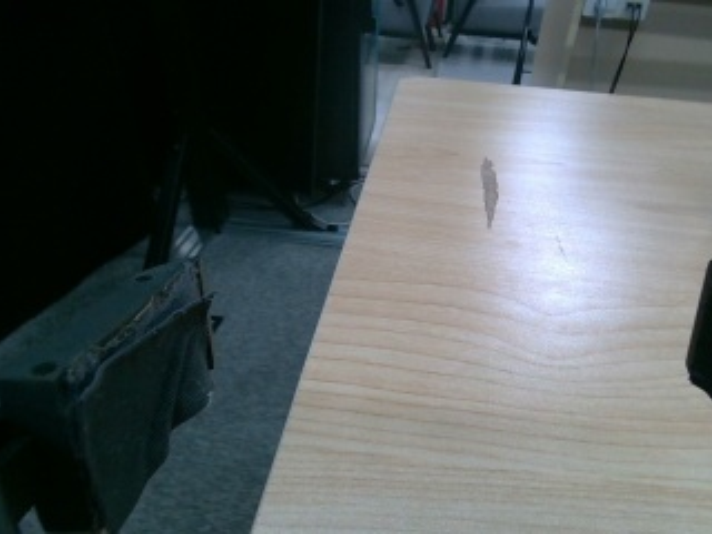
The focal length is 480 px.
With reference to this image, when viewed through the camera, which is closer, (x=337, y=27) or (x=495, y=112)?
(x=495, y=112)

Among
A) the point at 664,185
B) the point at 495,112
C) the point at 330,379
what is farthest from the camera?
the point at 495,112

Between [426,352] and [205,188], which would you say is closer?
[426,352]

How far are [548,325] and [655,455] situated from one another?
0.058m

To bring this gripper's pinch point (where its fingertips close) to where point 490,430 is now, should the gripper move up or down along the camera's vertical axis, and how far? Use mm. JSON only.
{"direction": "down", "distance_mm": 48}

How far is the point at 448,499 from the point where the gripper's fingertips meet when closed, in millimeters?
62

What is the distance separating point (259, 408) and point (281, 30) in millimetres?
770

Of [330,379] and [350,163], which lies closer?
[330,379]

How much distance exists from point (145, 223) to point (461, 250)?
0.981m

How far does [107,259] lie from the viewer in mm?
1003

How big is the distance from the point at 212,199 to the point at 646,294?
1.098 m

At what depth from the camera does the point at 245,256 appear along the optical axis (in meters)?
1.207

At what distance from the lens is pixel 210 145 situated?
110.2 cm

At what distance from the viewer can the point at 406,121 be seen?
0.362m

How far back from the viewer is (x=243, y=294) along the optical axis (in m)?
1.091

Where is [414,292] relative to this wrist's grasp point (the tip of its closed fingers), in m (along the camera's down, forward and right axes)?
(0.008, 0.087, 0.004)

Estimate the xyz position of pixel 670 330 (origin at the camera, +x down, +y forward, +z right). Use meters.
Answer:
(0.025, 0.180, 0.125)

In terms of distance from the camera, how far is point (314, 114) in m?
1.142

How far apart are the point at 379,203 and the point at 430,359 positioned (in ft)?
0.367

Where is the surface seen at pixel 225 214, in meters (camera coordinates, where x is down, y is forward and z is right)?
(-0.135, 1.284, -0.332)

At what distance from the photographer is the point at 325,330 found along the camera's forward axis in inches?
7.00

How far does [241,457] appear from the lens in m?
0.777

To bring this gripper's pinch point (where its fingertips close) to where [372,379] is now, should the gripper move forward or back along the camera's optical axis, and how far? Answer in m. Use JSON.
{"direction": "forward", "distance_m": 0.049}

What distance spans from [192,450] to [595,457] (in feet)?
2.500

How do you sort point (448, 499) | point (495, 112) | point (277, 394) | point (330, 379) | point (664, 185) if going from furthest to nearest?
1. point (277, 394)
2. point (495, 112)
3. point (664, 185)
4. point (330, 379)
5. point (448, 499)

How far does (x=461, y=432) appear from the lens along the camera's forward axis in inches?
5.63

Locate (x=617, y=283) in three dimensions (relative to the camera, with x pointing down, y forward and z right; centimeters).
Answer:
(0.7, 20.5, 11.6)
